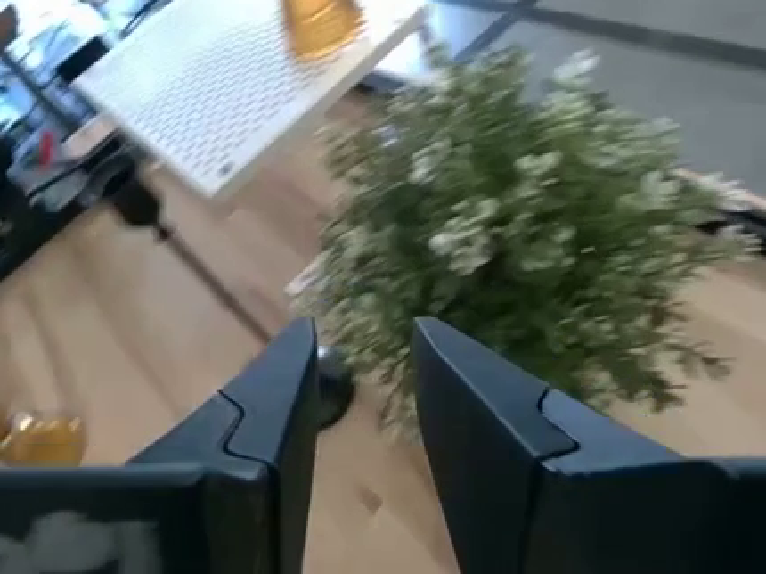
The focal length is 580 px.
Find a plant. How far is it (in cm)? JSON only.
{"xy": [512, 232], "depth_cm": 20.5}
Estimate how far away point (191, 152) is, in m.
0.43
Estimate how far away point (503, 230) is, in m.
0.21
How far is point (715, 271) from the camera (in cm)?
36.3
